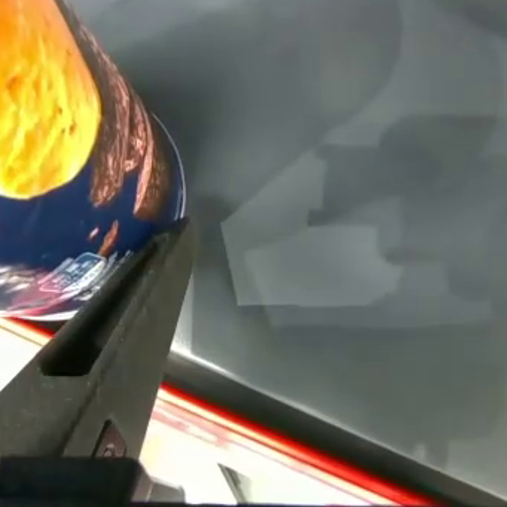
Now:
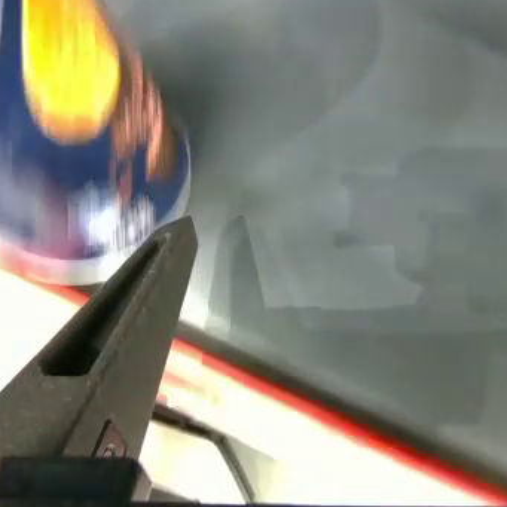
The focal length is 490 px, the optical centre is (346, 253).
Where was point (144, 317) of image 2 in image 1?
on the gripper
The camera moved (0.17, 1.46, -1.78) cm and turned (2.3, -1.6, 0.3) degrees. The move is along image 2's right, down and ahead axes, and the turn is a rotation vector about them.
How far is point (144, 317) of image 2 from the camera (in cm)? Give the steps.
Match in image 1: it moves with the camera, so can't triangulate
Depth by eye ≈ 9.4 cm
